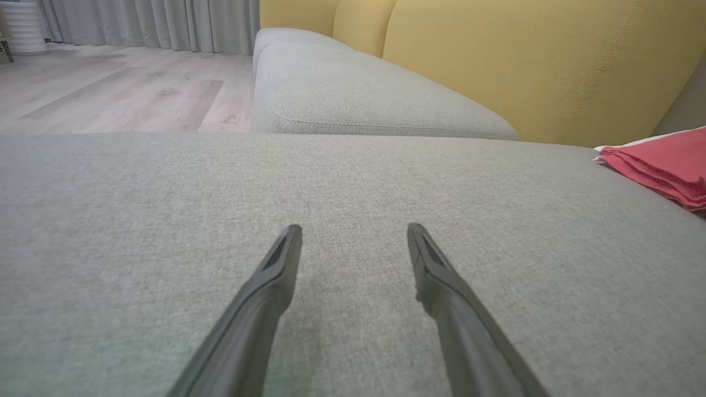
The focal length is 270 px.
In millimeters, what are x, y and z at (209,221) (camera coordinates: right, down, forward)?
(-70, 6, 131)

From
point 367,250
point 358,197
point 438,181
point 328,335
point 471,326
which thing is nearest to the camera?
point 471,326

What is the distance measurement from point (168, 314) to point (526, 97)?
2.521 feet

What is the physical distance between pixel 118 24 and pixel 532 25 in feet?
11.891

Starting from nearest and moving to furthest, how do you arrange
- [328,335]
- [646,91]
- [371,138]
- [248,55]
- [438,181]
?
1. [328,335]
2. [438,181]
3. [371,138]
4. [646,91]
5. [248,55]

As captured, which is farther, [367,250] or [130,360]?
[367,250]

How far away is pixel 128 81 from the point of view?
161.7 cm

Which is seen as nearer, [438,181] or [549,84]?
[438,181]

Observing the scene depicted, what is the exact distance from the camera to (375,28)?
1424mm

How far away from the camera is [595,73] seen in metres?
0.498

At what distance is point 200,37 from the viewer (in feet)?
9.110

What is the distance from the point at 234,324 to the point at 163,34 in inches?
146.63

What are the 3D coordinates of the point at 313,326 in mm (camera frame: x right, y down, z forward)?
(-14, 41, 94)

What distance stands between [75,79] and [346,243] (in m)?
2.363

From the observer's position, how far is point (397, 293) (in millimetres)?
110

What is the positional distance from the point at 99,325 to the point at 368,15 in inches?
72.83

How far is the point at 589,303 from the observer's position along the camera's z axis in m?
0.119

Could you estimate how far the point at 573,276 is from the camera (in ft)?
0.431

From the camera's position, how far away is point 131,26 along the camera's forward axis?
2.558 metres

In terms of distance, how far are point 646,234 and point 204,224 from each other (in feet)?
0.924

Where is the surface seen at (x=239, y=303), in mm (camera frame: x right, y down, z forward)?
(-29, 24, 69)

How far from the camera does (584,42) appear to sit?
500 mm
